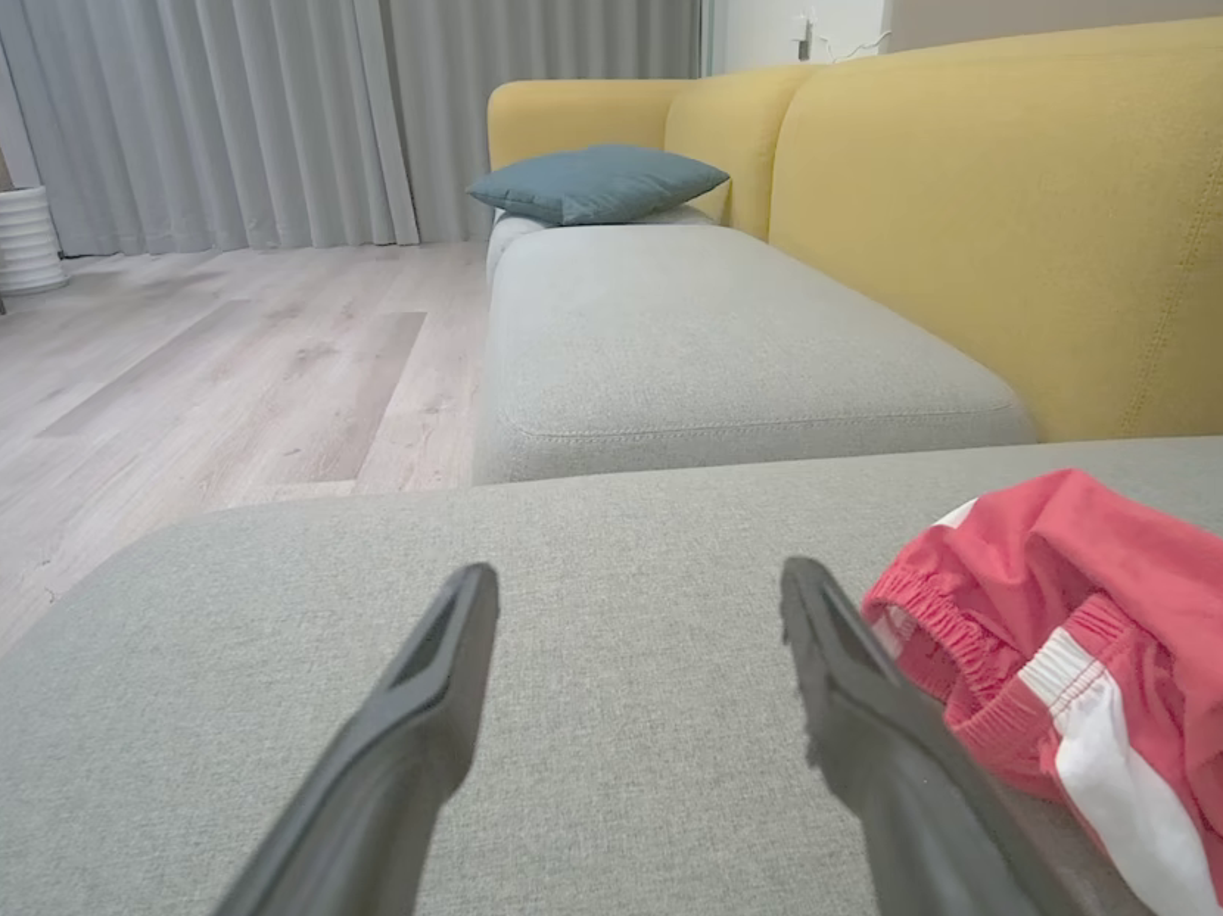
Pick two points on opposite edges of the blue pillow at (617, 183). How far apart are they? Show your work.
True span ≈ 64.8 cm
Edge pixels: (469, 188), (725, 180)
Span in pixels = sqrt((725 - 469)^2 + (188 - 180)^2) = 256 px
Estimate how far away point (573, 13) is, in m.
3.20
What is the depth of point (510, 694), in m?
0.30
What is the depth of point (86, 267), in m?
3.15
